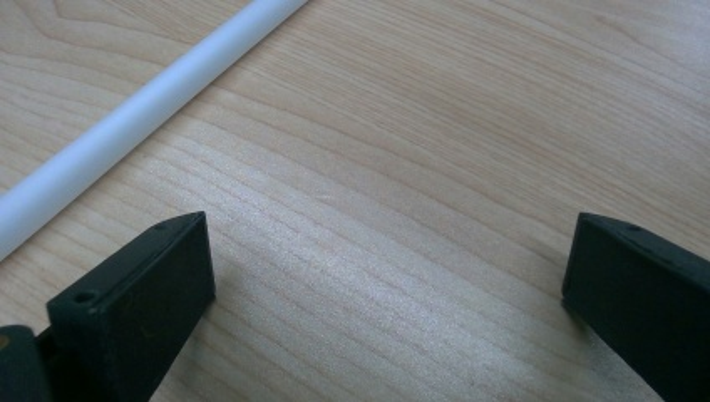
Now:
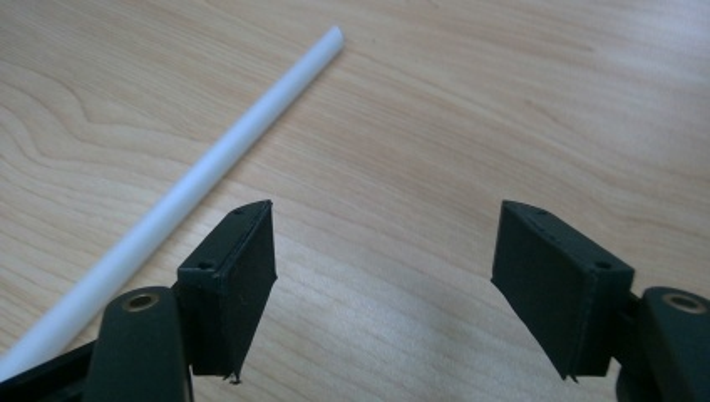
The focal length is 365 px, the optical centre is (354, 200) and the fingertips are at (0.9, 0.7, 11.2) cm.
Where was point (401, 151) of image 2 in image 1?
[434, 66]
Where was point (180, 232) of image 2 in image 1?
[152, 143]
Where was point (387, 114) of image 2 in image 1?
[419, 24]
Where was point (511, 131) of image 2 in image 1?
[576, 50]
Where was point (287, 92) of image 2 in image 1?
out of view
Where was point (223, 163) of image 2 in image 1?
[203, 72]
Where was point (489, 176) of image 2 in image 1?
[546, 100]
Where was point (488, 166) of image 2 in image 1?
[544, 89]
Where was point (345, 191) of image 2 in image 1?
[361, 108]
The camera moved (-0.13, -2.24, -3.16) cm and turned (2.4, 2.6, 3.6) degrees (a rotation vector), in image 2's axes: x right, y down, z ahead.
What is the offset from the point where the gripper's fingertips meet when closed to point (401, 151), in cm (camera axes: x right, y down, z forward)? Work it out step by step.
Same point in image 1: (434, 66)
Lens distortion: small
With the camera's turn undone = (434, 66) rotated by (-2.4, -2.6, -3.6) degrees = (408, 80)
Shift in y = 80 - 151 = -71 px
Pixels from centre = 80 - 200 = -120 px
Depth = (focal length · move down - pixels from centre · move ahead) / shift = (365 · (-2.24) - (-120) · (-3.16)) / (-71) = (-817.6 - 379.2) / (-71) = -1196.8 / (-71) = 16.9 cm
Right of the camera = (x - centre x) · depth / focal length = (401 - 354) · 16.9 / 365 = 2.2 cm
Down from the camera = (y - centre y) · depth / focal length = (151 - 200) · 16.9 / 365 = -2.3 cm
From the fingertips = (right, down, depth) - fingertips = (2.2, -2.3, 16.9) - (0.9, 0.7, 11.2) = (1.3, -3.0, 5.7) cm
Between the fingers? no
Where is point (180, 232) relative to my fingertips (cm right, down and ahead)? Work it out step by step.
Same point in image 1: (152, 143)
Lens distortion: small
With the camera's turn undone = (152, 143) rotated by (-2.4, -2.6, -3.6) degrees = (128, 171)
Shift in y = 171 - 232 = -61 px
Pixels from centre = 171 - 200 = -29 px
Depth = (focal length · move down - pixels from centre · move ahead) / shift = (365 · (-2.24) - (-29) · (-3.16)) / (-61) = (-817.6 - 91.64) / (-61) = -909.24 / (-61) = 14.9 cm
Right of the camera = (x - centre x) · depth / focal length = (180 - 354) · 14.9 / 365 = -7.1 cm
Down from the camera = (y - centre y) · depth / focal length = (232 - 200) · 14.9 / 365 = 1.3 cm
From the fingertips = (right, down, depth) - fingertips = (-7.1, 1.3, 14.9) - (0.9, 0.7, 11.2) = (-8.0, 0.6, 3.7) cm
Between the fingers? no
